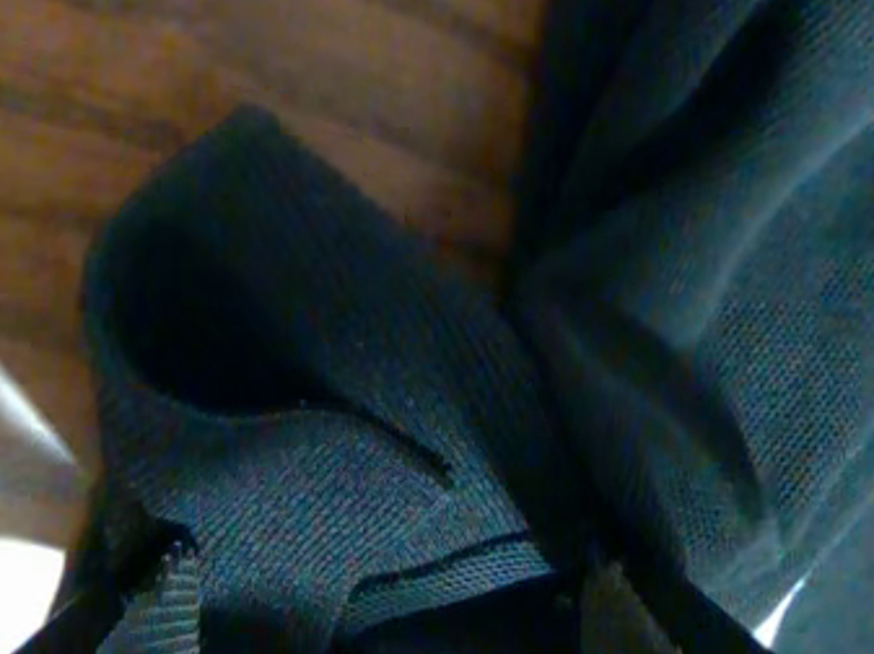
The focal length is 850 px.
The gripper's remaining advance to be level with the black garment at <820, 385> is 2.1 cm.
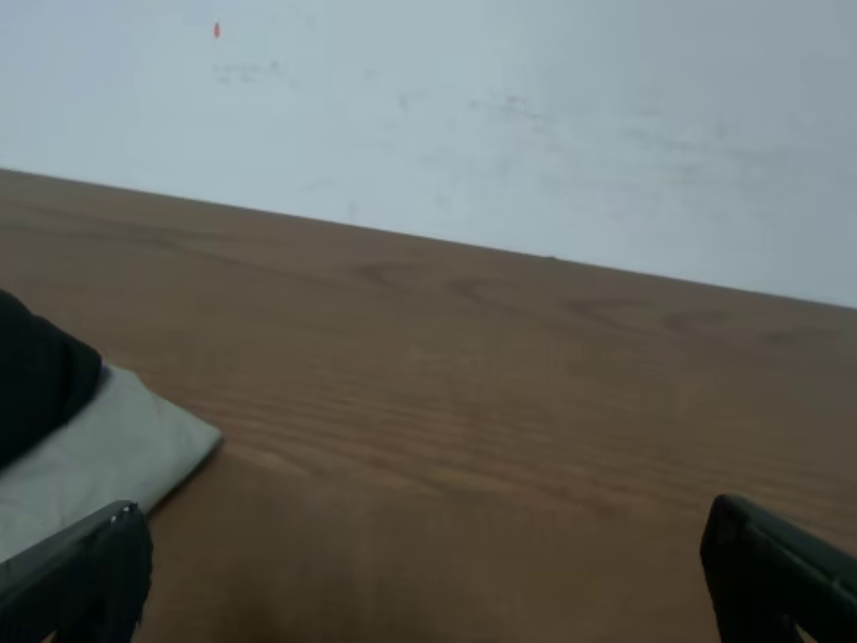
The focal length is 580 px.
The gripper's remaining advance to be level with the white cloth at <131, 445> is 14.7 cm.
